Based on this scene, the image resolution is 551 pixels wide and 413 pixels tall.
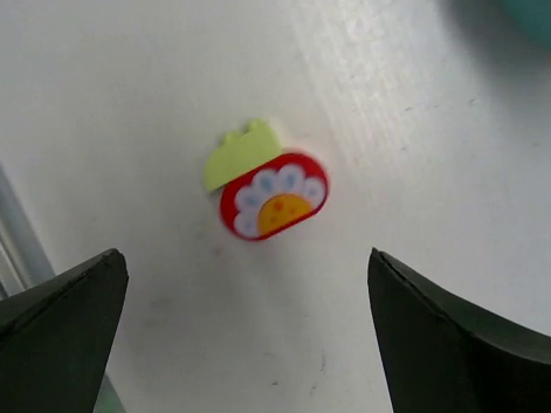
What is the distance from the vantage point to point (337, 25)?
266 mm

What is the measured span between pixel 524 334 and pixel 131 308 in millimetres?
263

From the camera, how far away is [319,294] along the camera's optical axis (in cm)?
29.8

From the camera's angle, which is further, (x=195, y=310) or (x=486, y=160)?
(x=195, y=310)

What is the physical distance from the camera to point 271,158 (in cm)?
24.9

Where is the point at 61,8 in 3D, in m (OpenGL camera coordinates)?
(-0.126, 0.116, -0.266)

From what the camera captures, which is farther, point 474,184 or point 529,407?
point 474,184

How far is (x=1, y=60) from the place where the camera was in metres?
0.272

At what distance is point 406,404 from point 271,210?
15.5 centimetres

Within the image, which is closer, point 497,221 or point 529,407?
point 529,407

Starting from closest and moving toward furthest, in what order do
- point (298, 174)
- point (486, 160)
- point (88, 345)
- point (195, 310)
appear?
point (88, 345) < point (298, 174) < point (486, 160) < point (195, 310)

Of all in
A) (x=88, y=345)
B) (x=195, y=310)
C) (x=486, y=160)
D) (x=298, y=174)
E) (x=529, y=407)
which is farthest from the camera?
(x=195, y=310)

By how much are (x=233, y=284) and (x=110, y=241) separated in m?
0.084

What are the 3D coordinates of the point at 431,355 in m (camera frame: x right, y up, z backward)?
(0.032, -0.031, -0.096)

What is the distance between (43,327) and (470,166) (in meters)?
0.257

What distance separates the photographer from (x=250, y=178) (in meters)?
0.252

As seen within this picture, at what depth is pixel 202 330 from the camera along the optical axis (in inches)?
11.95

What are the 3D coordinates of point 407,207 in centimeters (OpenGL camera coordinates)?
(8.2, -0.1, -28.6)

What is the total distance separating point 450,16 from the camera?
0.870 feet

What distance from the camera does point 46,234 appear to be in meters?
0.292

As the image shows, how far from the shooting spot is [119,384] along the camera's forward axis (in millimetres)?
312

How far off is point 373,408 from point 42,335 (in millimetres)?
273

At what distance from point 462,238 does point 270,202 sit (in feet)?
0.418
